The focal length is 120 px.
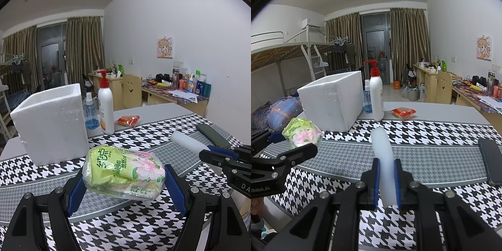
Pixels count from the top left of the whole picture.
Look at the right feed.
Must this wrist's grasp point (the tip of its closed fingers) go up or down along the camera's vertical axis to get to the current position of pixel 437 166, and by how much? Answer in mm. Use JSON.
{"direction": "down", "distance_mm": 45}

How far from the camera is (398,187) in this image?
0.252 feet

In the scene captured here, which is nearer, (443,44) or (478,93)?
(478,93)

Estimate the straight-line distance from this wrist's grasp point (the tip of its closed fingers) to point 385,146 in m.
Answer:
0.022

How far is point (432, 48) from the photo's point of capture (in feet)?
8.485

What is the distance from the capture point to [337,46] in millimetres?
2338

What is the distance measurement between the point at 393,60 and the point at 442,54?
5.264ft

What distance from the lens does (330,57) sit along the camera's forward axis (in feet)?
11.272

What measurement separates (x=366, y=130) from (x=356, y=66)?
3755 mm

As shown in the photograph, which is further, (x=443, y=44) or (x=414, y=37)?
(x=414, y=37)

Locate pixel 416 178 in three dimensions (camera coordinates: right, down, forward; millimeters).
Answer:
(76, 104, 204)

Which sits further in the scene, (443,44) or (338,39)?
(338,39)

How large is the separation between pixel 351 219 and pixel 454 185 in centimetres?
21.8

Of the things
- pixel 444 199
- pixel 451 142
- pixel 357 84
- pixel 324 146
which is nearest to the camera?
pixel 444 199

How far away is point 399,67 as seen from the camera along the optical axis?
331.9cm

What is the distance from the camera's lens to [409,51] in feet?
9.921

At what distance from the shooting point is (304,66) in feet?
8.063

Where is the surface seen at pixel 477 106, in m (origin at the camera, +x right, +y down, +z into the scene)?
(0.580, -0.123, 0.492)

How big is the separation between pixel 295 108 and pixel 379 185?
1575mm

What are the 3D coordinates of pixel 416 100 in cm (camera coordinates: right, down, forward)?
(88.0, -55.2, 247.5)

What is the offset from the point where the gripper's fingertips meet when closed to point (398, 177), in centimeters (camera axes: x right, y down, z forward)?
(0.5, -0.2, -3.9)

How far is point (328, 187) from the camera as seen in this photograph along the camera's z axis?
203mm

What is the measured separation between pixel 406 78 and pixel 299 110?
9.204ft

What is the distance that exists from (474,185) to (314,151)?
0.290m

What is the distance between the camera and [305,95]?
0.318m

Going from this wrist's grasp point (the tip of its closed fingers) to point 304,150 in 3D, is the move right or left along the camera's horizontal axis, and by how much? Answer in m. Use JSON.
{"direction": "left", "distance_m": 0.097}

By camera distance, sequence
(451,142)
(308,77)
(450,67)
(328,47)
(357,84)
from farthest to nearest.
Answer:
(308,77) → (328,47) → (450,67) → (357,84) → (451,142)
